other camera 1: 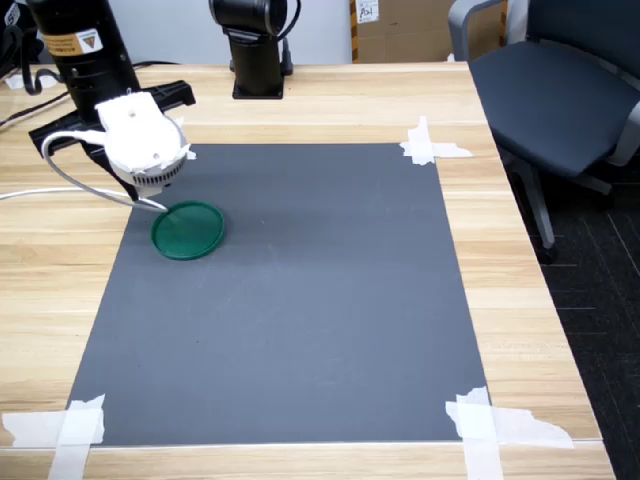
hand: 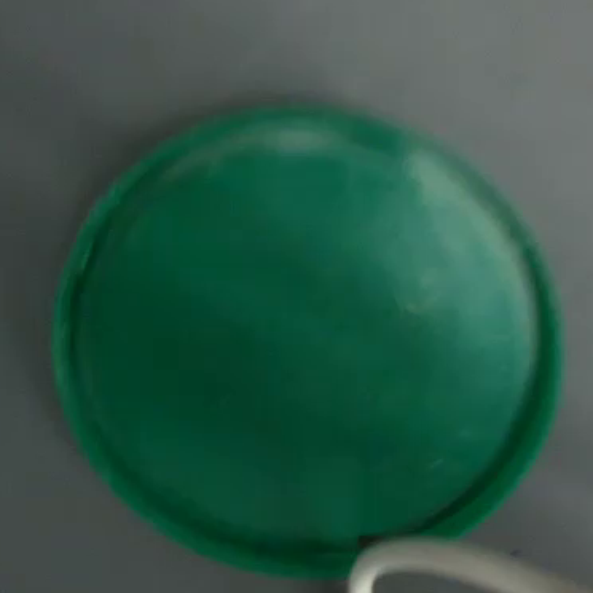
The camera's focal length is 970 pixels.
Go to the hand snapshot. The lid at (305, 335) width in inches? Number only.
3.5

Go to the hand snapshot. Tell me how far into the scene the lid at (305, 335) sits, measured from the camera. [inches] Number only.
6.8

